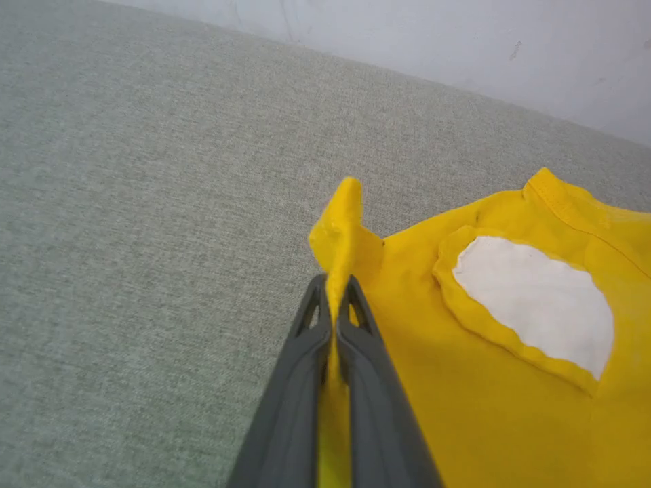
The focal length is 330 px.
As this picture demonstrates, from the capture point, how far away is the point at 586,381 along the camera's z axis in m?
0.12

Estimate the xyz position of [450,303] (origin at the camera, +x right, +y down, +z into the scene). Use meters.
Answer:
(0.051, 0.025, 0.137)

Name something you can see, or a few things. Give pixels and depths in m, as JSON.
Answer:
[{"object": "pale wall", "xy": [525, 47], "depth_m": 0.343}, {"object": "garment", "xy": [525, 420], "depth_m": 0.118}, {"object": "ribbed collar", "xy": [567, 202], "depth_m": 0.177}]

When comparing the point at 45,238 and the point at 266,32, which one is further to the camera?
the point at 266,32

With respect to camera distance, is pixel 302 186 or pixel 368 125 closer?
pixel 302 186

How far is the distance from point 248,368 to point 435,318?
7.4cm

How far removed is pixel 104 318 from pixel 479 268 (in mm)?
154

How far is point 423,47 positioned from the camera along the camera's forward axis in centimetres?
37.1

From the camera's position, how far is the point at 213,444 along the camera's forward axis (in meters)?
0.11

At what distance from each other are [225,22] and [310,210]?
1.176 ft

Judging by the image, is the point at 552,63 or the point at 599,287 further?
the point at 552,63

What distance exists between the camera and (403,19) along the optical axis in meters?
0.35

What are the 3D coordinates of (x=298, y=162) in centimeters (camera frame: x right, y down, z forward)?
(-1.5, -4.5, 18.7)

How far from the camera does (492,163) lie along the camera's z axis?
0.688 feet

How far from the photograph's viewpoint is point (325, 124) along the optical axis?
21.1cm

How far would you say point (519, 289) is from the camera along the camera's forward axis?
5.64 inches

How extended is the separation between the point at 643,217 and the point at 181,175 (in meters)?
0.25

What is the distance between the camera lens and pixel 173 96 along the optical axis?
0.21m
